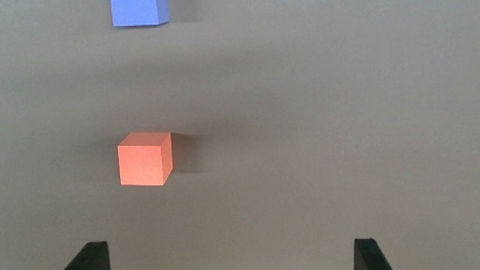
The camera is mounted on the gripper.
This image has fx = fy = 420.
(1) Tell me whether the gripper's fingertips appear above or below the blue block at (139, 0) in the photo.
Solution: Below
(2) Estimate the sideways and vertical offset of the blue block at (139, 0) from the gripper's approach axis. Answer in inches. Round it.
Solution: Left by 5 inches / up by 5 inches
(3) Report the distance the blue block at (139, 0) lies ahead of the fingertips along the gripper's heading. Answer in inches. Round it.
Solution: 15 inches
